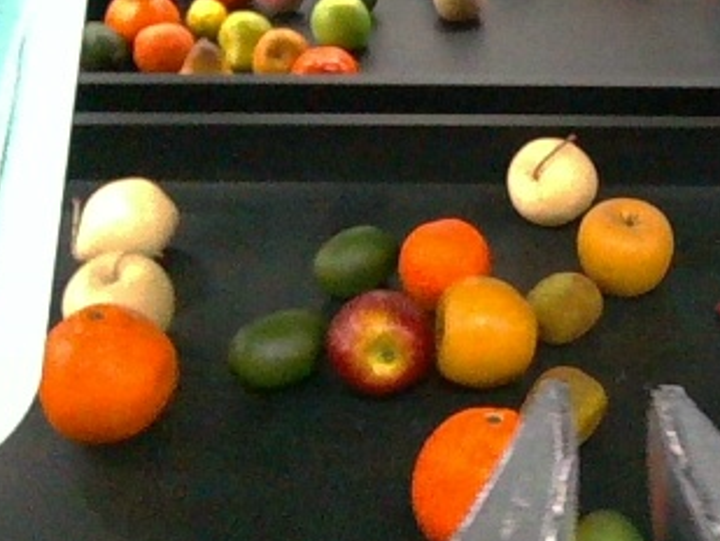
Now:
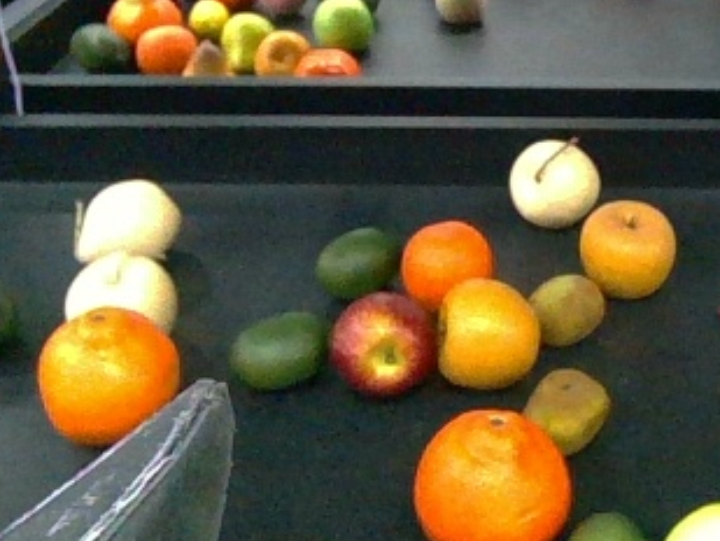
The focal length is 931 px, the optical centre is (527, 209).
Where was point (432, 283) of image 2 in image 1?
[429, 281]
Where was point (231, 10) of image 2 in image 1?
[229, 8]
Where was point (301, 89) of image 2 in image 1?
[299, 87]
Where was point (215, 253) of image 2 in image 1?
[212, 250]
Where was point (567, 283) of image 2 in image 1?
[564, 280]
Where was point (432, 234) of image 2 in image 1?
[429, 232]
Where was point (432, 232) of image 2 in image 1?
[429, 229]
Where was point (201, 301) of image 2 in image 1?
[198, 299]
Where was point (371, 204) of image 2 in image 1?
[368, 201]
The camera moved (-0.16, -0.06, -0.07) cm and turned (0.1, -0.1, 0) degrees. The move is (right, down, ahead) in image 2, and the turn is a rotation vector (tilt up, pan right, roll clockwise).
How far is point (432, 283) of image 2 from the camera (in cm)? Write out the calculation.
In image 1: (429, 281)
Lens distortion: small
Without the rotation = (429, 281) rotated by (-0.1, 0.1, 0) degrees = (431, 283)
Disparity in x = 431 - 432 = -1 px, too small to triangulate
Depth ≈ 80.1 cm
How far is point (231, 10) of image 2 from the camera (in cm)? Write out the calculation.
In image 1: (229, 8)
Lens distortion: small
Without the rotation = (229, 8) rotated by (-0.1, 0.1, 0) degrees = (231, 10)
Disparity in x = 231 - 231 = 0 px, too small to triangulate
Depth ≈ 145.5 cm
